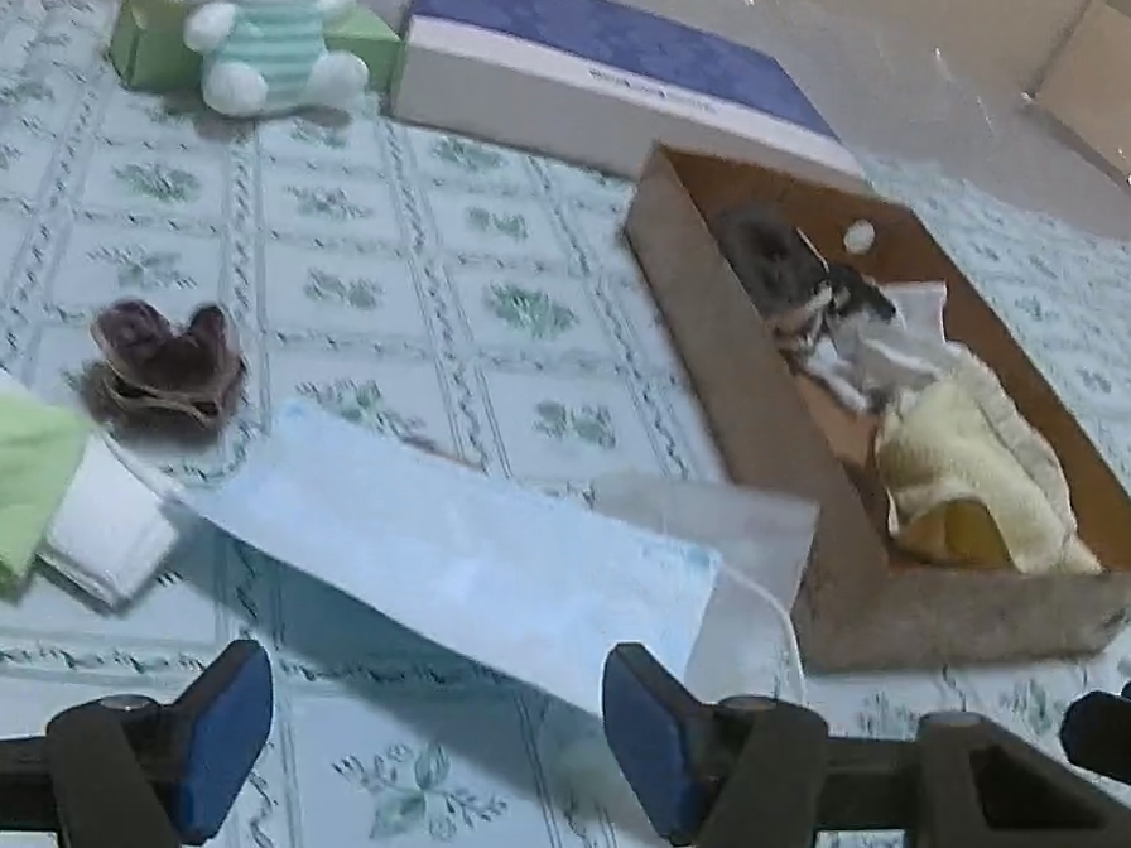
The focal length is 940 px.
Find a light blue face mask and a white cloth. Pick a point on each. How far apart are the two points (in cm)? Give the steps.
Light blue face mask: at (532, 586), depth ≈ 31.1 cm
White cloth: at (111, 534), depth ≈ 28.7 cm
Gap across the image ≈ 13.7 cm
Depth gap = 31.1 - 28.7 = 2.4 cm
Total distance = sqrt(gap across the image^2 + depth gap^2) = sqrt(13.7^2 + 2.4^2) = 13.9 cm
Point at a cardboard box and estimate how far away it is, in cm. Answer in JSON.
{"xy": [869, 608], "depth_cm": 32.7}
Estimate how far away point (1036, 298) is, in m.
0.709
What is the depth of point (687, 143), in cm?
62.2
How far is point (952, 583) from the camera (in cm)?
32.6
